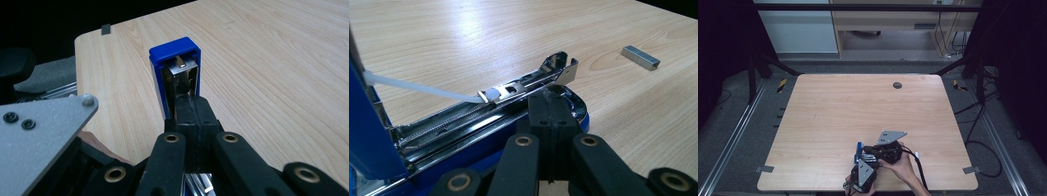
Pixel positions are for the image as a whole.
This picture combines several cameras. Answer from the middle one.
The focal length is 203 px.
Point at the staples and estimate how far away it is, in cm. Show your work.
Pixel: (641, 57)
Edge pixels: (622, 48), (657, 66)
Apparent size = √((657 - 622)² + (66 - 48)²) = 39 px
Real size ≈ 3.7 cm
Depth = focal length × real size / apparent size = 203 × 3.7 / 39 = 19.3 cm
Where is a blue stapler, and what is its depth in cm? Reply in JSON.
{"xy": [358, 126], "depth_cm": 5.3}
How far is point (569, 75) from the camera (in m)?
0.12
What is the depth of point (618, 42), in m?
0.24
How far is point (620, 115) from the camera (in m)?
0.15
